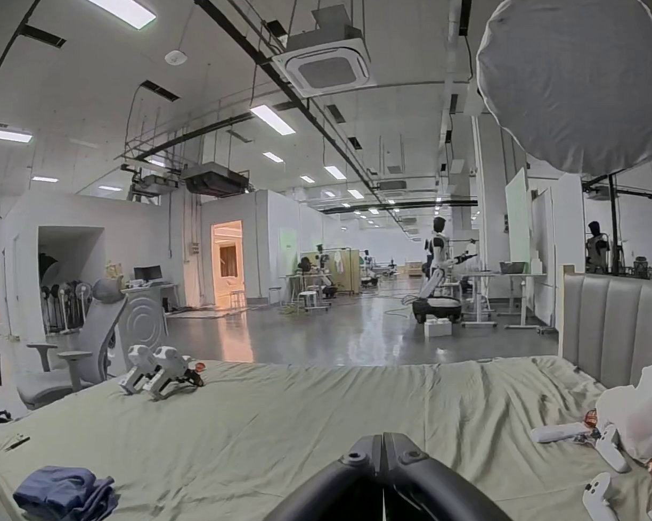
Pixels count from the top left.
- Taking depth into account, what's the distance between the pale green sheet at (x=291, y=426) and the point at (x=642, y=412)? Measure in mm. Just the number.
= 823
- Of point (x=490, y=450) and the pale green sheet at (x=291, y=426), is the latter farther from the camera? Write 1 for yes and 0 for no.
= 1
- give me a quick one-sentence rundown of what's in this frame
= A bed with a pale green sheet sits in front of a large, bright indoor workspace with a shiny grey floor, desks, an office chair and humanoid-looking robots, with a black gripper at the bottom edge.
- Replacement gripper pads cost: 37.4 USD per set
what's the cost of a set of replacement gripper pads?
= A set of replacement gripper pads costs 37.4 USD.
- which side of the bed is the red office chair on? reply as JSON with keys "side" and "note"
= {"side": "left", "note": "the office chair is grey, not red"}
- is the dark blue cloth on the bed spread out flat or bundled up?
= bundled up
